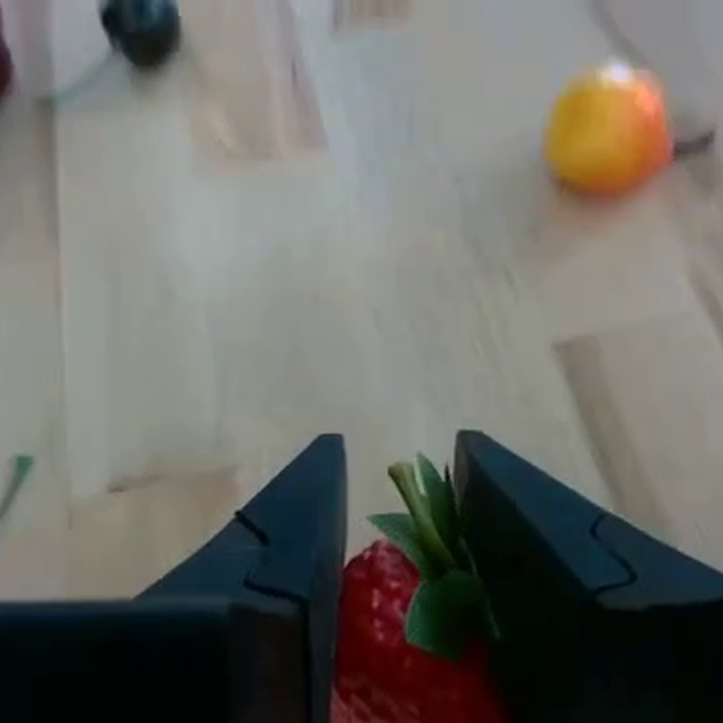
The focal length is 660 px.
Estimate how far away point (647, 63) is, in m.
0.206
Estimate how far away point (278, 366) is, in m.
0.176
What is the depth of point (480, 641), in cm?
8.6
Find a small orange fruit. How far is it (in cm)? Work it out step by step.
Location: (607, 149)
Opposite edges: (594, 72), (616, 193)
Apparent size = sqrt((616 - 594)^2 + (193 - 72)^2) = 123 px
Physical size: about 3.2 cm
Distance from the camera = focal length * physical size / apparent size = 660 * 3.2 / 123 = 17.2 cm
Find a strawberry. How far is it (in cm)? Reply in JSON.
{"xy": [416, 621], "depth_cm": 8.6}
